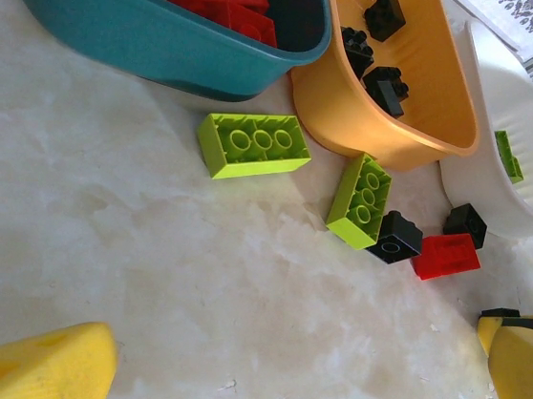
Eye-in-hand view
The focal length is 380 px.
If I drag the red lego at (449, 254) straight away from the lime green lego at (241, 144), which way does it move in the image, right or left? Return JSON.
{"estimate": "right"}
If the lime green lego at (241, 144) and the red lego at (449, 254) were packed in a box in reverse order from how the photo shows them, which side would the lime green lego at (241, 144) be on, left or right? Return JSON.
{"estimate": "right"}
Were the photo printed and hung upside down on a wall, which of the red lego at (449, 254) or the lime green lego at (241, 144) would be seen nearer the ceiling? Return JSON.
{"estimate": "the red lego"}
